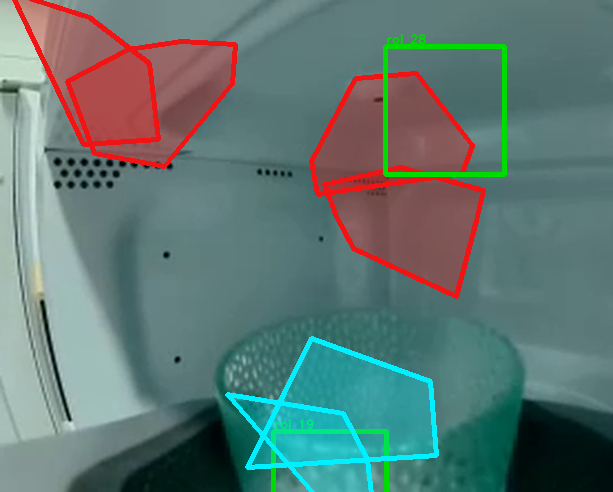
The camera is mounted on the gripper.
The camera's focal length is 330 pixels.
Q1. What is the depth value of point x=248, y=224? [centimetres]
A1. 22.0 cm

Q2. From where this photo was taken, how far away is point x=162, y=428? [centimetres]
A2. 6.9 cm

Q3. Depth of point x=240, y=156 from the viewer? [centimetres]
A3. 18.4 cm

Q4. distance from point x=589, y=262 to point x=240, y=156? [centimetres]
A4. 24.5 cm

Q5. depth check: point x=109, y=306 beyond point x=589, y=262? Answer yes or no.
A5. no

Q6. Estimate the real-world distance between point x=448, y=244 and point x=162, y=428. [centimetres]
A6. 25.0 cm

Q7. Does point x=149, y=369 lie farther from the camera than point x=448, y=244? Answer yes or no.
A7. no

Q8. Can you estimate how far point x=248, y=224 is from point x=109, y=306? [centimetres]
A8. 9.7 cm

